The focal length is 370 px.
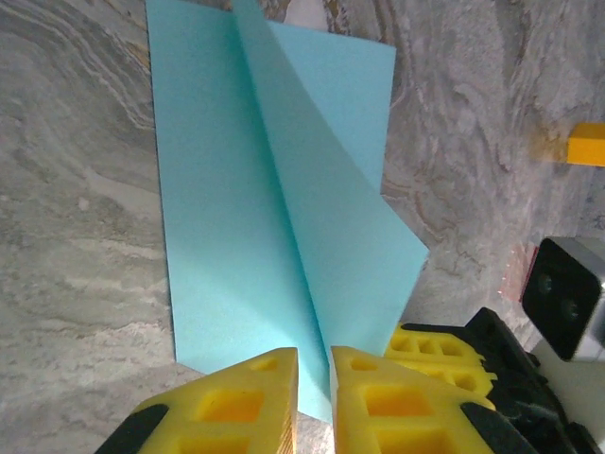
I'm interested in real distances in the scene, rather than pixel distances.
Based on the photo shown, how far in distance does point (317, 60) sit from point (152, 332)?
10.3cm

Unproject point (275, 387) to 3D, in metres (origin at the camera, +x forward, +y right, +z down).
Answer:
(0.070, -0.006, 0.030)

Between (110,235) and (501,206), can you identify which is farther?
(501,206)

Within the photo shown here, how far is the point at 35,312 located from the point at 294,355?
0.203ft

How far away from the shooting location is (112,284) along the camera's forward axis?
98mm

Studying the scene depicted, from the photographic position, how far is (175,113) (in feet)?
0.323

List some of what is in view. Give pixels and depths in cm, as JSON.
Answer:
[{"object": "paper", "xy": [274, 189], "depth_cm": 12.8}, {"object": "small orange block", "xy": [586, 144], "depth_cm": 37.8}]

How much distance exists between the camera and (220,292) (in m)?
0.123

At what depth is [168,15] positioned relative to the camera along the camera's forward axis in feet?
0.300

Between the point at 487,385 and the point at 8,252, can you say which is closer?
the point at 8,252

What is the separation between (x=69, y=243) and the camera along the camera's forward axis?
0.088 m

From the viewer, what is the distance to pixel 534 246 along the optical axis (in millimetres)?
392

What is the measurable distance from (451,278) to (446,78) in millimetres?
133

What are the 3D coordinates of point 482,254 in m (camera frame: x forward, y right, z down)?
(0.288, 0.137, 0.021)

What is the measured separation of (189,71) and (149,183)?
0.104 feet

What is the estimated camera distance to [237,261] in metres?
0.124

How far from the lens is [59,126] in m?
0.081

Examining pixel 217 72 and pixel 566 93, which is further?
pixel 566 93
